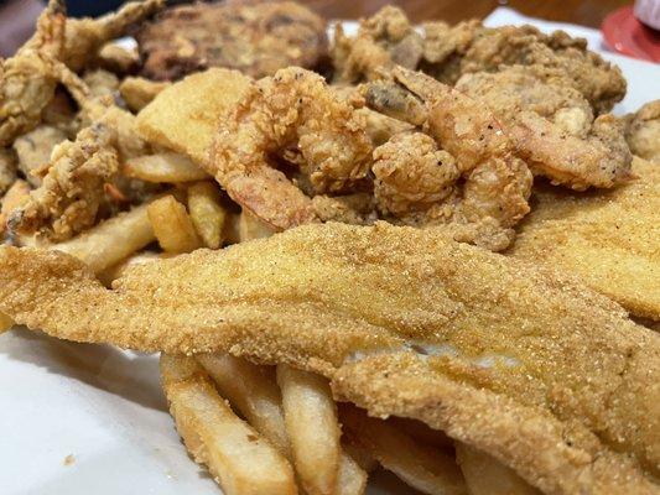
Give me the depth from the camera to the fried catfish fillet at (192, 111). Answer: 429 mm
